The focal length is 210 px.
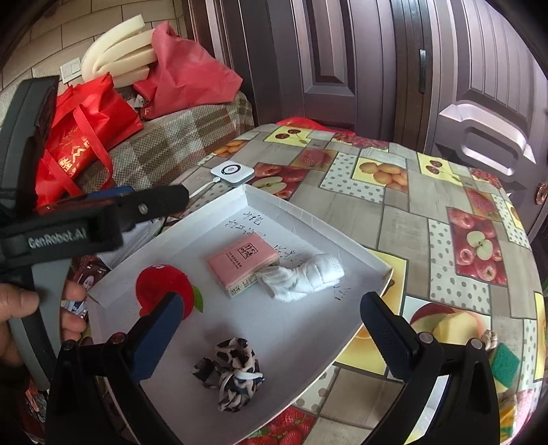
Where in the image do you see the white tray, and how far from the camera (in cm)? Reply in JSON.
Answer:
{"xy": [316, 223], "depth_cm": 25.6}

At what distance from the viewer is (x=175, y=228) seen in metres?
0.274

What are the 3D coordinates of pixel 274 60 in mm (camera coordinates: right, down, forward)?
(12, -715, 666)

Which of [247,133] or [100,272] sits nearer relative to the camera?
[100,272]

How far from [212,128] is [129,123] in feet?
0.836

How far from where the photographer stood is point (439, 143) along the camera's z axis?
544 mm

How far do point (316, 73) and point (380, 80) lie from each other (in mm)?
251

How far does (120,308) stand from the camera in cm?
22.6

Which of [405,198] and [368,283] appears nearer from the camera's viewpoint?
[368,283]

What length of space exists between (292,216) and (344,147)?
12.04 inches

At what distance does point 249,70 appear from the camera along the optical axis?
1.958 ft

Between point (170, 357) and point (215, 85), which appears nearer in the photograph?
point (170, 357)

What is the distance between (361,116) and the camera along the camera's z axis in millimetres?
668

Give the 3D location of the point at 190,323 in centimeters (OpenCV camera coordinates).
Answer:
(-9.2, 10.4, 21.0)

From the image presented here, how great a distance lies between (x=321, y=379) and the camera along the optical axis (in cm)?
15.9

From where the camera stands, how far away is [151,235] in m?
0.322

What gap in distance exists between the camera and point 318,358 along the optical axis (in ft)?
0.556

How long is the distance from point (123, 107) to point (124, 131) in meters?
0.068
